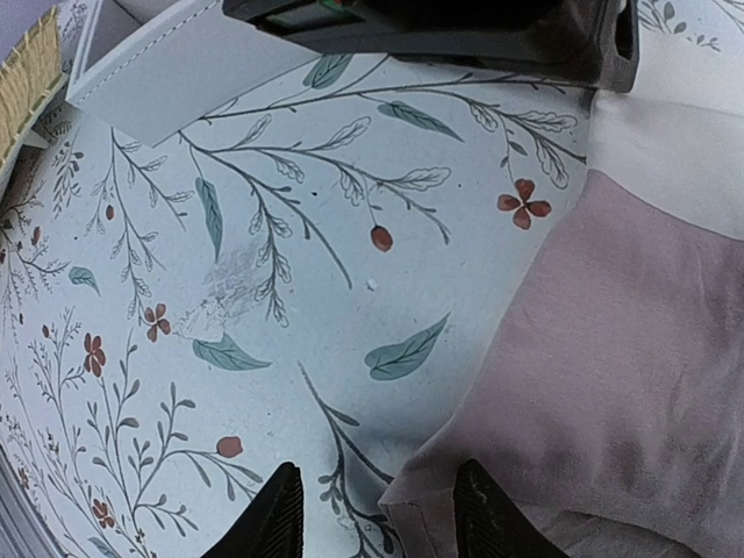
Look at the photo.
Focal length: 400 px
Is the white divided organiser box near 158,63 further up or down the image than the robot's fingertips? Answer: Up
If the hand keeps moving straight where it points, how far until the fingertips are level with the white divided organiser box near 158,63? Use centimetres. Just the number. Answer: 6.7
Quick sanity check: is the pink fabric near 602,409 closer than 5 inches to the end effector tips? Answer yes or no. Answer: Yes
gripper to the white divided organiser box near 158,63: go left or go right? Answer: left
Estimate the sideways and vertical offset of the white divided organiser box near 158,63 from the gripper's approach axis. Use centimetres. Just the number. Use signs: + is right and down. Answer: -7.5, -10.7
